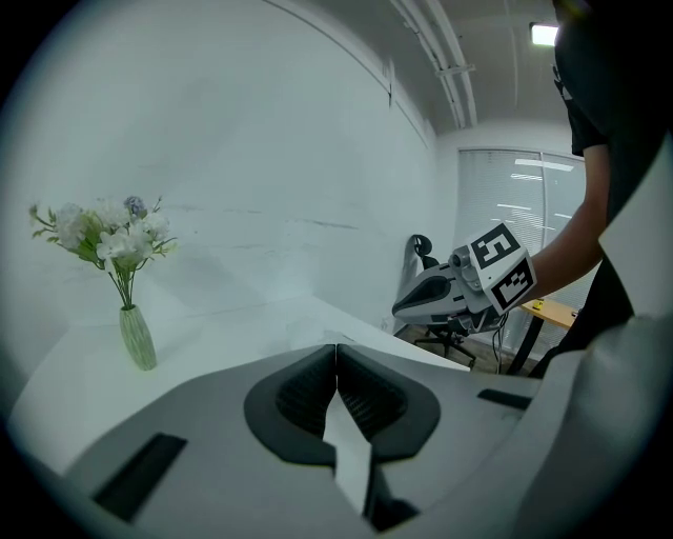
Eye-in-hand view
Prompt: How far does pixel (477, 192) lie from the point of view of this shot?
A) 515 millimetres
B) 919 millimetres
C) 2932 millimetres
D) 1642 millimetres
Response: D)

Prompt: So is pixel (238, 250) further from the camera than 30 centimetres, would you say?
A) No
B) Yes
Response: B)

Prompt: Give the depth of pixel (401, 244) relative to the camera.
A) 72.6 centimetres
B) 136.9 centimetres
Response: B)

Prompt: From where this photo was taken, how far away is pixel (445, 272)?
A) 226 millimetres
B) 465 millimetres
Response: A)

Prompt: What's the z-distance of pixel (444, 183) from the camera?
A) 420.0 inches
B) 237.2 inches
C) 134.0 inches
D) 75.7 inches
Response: D)

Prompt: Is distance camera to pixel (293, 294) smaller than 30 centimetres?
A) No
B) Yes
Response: A)

